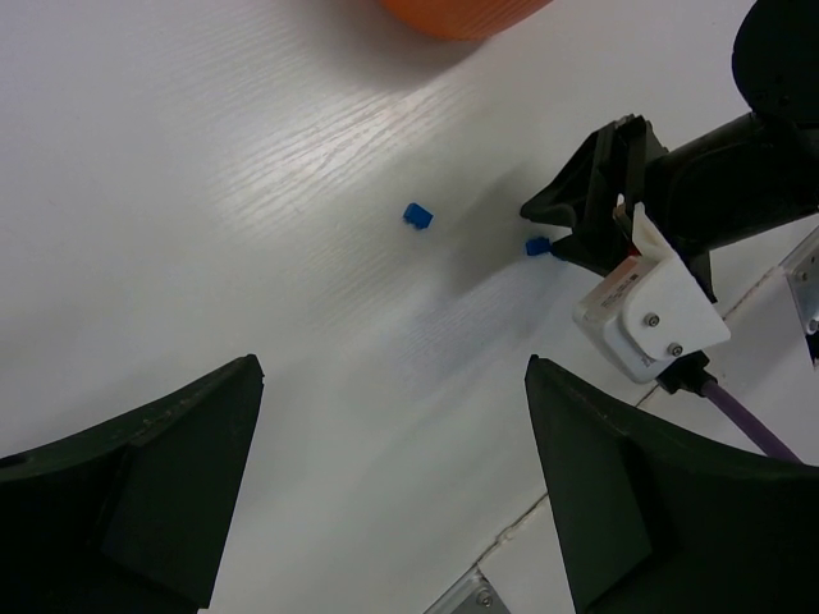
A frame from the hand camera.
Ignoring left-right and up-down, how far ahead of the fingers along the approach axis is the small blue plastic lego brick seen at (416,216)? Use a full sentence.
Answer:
Depth-wise, along the approach, the small blue plastic lego brick seen at (416,216) lies in front of the fingers by 0.170 meters.
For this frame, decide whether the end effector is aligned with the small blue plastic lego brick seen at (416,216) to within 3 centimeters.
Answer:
no
